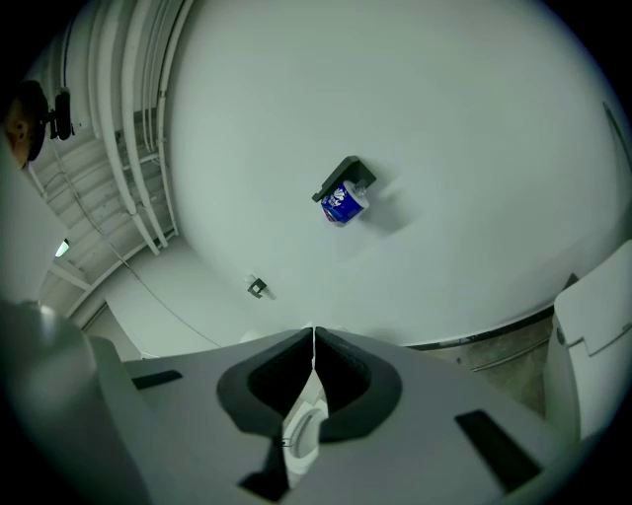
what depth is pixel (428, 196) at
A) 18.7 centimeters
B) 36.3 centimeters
B
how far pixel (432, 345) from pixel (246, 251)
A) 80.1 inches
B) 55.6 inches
B
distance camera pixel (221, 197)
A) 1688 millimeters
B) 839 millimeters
B
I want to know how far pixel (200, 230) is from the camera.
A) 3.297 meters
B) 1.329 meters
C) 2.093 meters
B
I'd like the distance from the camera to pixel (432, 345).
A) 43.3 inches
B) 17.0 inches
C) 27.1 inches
C
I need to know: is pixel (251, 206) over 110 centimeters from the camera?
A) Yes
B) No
B
